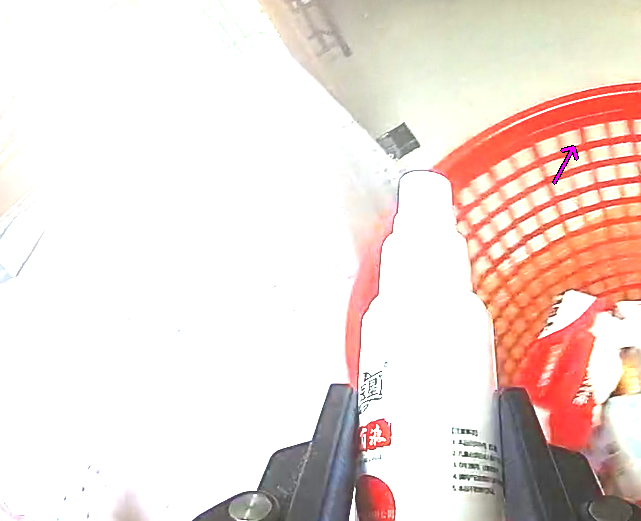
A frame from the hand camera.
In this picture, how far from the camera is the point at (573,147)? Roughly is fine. Roughly 255 mm.
